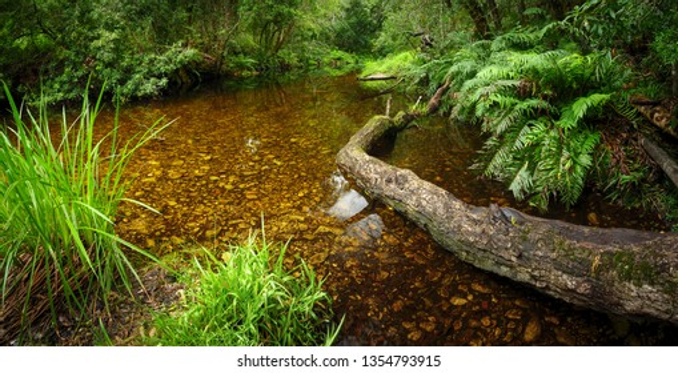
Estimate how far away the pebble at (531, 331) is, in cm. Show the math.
Endpoints: (536, 316), (528, 342)
Actual span ~ 16.1 cm
Span in the image = sqrt((536 - 528)**2 + (342 - 316)**2) = 27 px
Focal length ~ 350 px
Depth = focal length * actual span / span in the image = 350 * 16.1 / 27 = 208.7 cm
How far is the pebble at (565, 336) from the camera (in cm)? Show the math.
Endpoints: (555, 328), (573, 346)
Actual span ~ 14.5 cm
Span in the image = sqrt((573 - 555)**2 + (346 - 328)**2) = 25 px
Depth = focal length * actual span / span in the image = 350 * 14.5 / 25 = 203.0 cm
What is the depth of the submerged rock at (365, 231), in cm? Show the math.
Endpoints: (348, 237), (382, 219)
Actual span ~ 34.2 cm
Span in the image = sqrt((382 - 348)**2 + (237 - 219)**2) = 38 px
Depth = focal length * actual span / span in the image = 350 * 34.2 / 38 = 315.0 cm
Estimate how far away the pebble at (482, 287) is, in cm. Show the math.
Endpoints: (470, 285), (491, 291)
Actual span ~ 14.7 cm
Span in the image = sqrt((491 - 470)**2 + (291 - 285)**2) = 22 px
Depth = focal length * actual span / span in the image = 350 * 14.7 / 22 = 233.9 cm
